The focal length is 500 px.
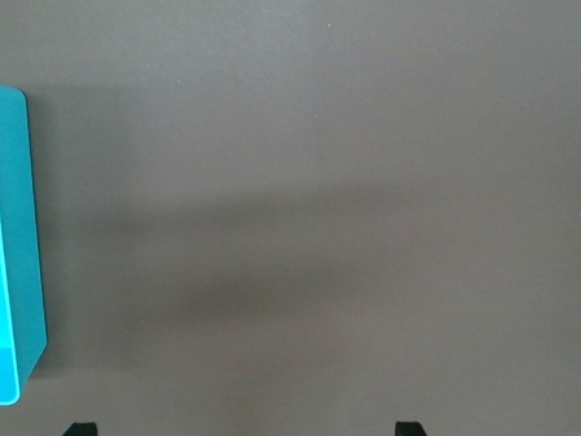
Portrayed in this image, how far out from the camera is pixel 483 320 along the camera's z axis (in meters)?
0.57

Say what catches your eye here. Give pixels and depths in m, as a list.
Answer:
- bin (13, 260): 0.436 m

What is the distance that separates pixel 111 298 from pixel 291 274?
0.19 meters

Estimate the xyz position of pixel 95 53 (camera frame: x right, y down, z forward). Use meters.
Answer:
(-0.178, -0.149, 0.457)

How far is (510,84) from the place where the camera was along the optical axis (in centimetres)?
50.3

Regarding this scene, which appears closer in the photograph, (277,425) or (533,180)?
(533,180)

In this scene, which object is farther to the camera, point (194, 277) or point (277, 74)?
point (194, 277)

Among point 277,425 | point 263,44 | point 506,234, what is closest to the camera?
point 263,44

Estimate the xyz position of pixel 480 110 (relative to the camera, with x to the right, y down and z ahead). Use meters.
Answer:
(0.189, -0.107, 0.507)

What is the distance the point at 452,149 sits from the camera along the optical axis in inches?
20.27

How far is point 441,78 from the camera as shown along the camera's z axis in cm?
49.4

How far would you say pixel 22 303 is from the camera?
0.46 metres

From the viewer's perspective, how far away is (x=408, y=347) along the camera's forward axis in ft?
1.88

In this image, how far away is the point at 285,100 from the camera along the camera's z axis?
485 mm

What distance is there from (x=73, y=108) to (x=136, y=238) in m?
0.14

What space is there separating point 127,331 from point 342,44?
36.9 centimetres

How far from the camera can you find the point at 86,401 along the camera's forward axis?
1.824 ft

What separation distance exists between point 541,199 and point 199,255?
1.206 feet
